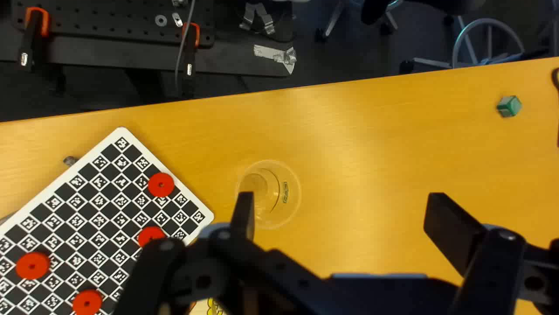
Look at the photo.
Question: For a 10 cm opening, is the small green cube narrow enough? Yes or no?
Answer: Yes.

Question: Estimate how far from the lens the table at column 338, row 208 is. Reply in plain English.
Answer: Maybe 58.9 cm.

